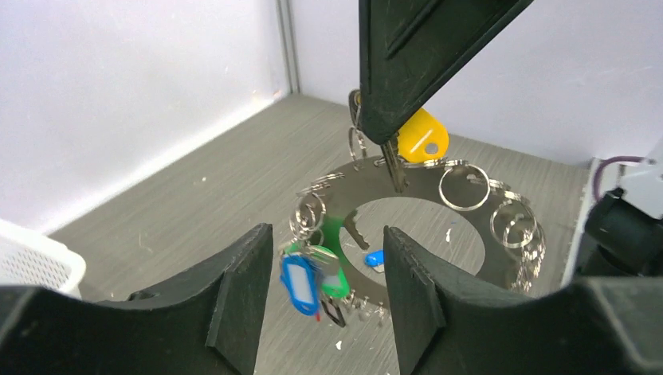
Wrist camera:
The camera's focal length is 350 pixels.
(1) Can you measure the surface at <182, 203> to the surface at <285, 191>? A rough figure will do.
Solution: ~19 cm
(2) How far apart are the surface at <476, 294> and the surface at <592, 222> in real space, point to point? A rough figure will do.
Solution: About 38 cm apart.
(3) I'd like the distance from the camera to the surface at <285, 191>. A rough figure will do.
Solution: Roughly 62 cm.
(4) Would you say the surface at <627, 259> or the surface at <182, 203> is farther from the camera?
Solution: The surface at <182, 203>, I'd say.
